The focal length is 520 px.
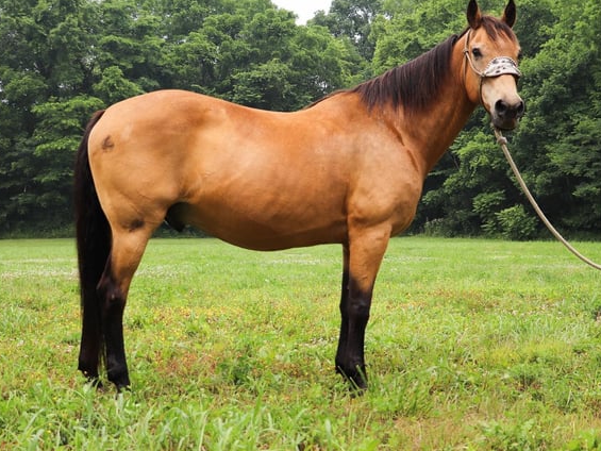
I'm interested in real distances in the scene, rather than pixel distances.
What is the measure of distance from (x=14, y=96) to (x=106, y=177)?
2422 centimetres

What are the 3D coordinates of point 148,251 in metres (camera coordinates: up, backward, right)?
(-0.78, -15.74, -4.59)

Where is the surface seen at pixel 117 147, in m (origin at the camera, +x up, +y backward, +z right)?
(0.52, -3.45, -1.22)

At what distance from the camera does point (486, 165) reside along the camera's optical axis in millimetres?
24641

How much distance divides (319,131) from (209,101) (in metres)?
0.82

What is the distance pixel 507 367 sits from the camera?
13.9ft

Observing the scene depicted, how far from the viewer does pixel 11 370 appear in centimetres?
382

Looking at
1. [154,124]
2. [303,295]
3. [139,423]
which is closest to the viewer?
[139,423]

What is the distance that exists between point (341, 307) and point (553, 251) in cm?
1294

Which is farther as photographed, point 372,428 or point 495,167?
point 495,167

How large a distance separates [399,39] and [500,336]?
951 inches

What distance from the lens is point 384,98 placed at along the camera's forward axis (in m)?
3.96

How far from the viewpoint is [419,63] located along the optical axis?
3.93m

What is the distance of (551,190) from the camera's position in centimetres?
2350

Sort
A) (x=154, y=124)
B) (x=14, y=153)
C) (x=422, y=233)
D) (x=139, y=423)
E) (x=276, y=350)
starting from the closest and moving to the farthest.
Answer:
1. (x=139, y=423)
2. (x=154, y=124)
3. (x=276, y=350)
4. (x=14, y=153)
5. (x=422, y=233)

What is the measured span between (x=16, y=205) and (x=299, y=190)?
22.3 m

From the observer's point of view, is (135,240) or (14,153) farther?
(14,153)

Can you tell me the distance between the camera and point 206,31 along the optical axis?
2979cm

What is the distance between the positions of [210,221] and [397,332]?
2.50m

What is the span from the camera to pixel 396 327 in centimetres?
548

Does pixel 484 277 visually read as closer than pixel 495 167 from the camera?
Yes

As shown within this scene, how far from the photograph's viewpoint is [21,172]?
75.2 ft

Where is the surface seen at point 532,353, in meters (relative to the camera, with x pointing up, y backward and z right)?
(-1.08, -4.54, 1.97)
